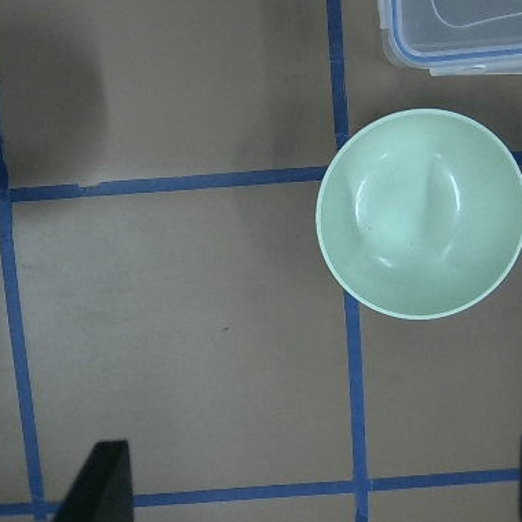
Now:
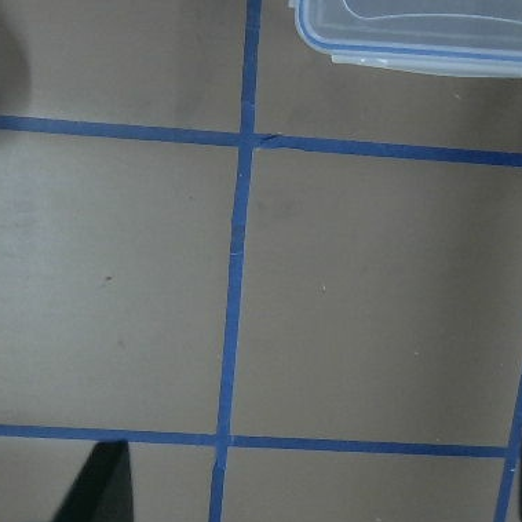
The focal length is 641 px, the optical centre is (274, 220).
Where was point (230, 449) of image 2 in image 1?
[370, 494]
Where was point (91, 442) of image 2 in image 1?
[228, 503]
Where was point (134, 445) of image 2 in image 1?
[273, 501]
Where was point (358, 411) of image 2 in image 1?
[499, 436]
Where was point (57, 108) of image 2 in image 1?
[157, 167]
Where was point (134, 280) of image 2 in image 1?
[251, 327]
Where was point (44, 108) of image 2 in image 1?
[146, 167]
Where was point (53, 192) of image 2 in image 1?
[162, 250]
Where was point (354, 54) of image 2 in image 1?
[453, 64]
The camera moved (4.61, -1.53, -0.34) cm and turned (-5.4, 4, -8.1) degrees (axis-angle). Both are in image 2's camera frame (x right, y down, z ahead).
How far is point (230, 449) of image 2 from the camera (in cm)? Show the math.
Match in image 1: (370, 494)
Lens distortion: small
Without the rotation = (370, 494) rotated by (5.4, -4, 8.1) degrees = (289, 431)
Shift in x = 289 - 230 = 59 px
Pixels from centre = 289 - 274 = 15 px
Depth = (focal length × move right - pixels from centre × move ahead) / shift = (641 × 4.61 - 15 × (-0.34)) / 59 = (2955.01 - (-5.1)) / 59 = 2960.11 / 59 = 50.2 cm
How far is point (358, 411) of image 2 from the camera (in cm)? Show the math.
Match in image 1: (499, 436)
Lens distortion: small
Without the rotation = (499, 436) rotated by (5.4, -4, 8.1) degrees = (418, 392)
Shift in x = 418 - 358 = 60 px
Pixels from centre = 418 - 274 = 144 px
Depth = (focal length × move right - pixels from centre × move ahead) / shift = (641 × 4.61 - 144 × (-0.34)) / 60 = (2955.01 - (-48.96)) / 60 = 3003.97 / 60 = 50.1 cm
